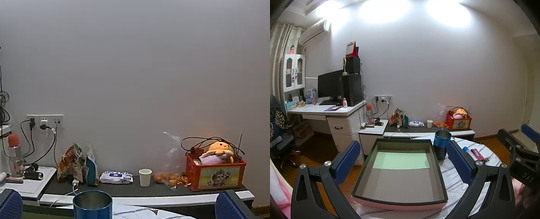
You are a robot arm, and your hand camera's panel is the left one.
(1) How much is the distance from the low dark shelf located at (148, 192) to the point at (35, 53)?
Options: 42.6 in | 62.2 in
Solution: 42.6 in
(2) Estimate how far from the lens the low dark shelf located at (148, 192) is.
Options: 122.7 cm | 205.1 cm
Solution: 122.7 cm
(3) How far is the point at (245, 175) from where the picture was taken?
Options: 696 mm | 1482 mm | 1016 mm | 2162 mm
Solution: 1482 mm
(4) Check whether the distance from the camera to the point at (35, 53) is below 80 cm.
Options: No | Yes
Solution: No
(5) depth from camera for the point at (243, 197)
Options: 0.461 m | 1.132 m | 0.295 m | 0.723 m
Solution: 1.132 m
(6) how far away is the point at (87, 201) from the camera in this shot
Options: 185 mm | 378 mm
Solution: 378 mm
